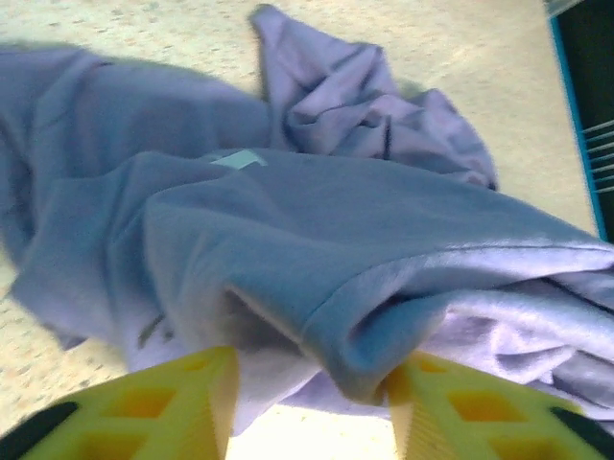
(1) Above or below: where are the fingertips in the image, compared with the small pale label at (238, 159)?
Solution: Below.
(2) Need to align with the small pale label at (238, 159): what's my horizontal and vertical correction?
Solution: Left: 1.6 inches, up: 0.6 inches.
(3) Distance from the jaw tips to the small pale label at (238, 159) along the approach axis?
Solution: Approximately 5.1 inches.
